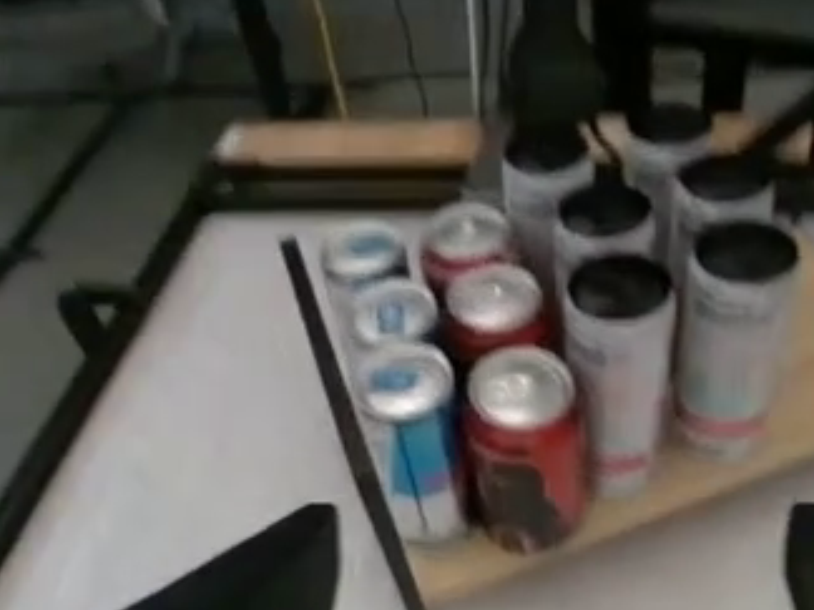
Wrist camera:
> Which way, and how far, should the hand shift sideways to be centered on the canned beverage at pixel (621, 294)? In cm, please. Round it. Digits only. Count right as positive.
+6
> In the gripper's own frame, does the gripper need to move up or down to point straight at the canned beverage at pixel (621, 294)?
down
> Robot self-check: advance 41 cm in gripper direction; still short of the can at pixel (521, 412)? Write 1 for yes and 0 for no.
0
